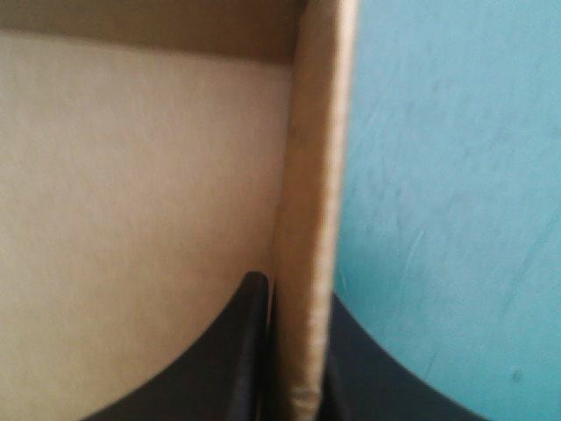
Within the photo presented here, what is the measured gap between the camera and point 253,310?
0.095 meters

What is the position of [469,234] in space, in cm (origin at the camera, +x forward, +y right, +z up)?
(15.9, 6.9, -1.6)

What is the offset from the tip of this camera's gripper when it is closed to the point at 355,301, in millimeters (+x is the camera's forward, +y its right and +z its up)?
(38, 27, -9)

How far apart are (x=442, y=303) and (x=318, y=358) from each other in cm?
9.4

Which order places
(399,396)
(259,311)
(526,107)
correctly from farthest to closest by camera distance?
(526,107) → (259,311) → (399,396)

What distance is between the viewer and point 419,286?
15.9 centimetres

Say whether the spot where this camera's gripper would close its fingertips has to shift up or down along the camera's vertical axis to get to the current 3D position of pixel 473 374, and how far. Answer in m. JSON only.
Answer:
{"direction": "down", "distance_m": 0.035}

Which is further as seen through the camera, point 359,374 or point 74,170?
point 74,170

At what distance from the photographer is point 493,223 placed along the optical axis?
0.520 feet

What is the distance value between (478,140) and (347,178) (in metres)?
0.049

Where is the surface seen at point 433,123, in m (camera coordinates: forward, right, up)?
(0.159, 0.056, 0.024)

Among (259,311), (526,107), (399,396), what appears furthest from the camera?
(526,107)

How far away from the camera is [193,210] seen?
0.519 feet

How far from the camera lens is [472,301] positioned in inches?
6.26

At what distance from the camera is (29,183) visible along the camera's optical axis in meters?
0.160

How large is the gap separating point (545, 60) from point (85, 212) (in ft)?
0.579

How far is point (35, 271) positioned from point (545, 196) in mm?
189

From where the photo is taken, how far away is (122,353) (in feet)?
0.537

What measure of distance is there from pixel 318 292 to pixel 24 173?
0.127 meters

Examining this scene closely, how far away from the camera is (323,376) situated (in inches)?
3.18

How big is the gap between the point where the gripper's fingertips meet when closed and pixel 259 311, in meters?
0.028

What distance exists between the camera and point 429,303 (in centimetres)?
15.9

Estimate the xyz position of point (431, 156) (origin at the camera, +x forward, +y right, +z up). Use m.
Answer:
(0.159, 0.056, 0.012)

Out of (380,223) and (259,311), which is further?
(380,223)

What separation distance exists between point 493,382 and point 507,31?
0.128m

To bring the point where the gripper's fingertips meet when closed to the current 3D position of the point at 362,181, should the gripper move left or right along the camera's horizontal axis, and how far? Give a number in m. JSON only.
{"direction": "right", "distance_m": 0.029}
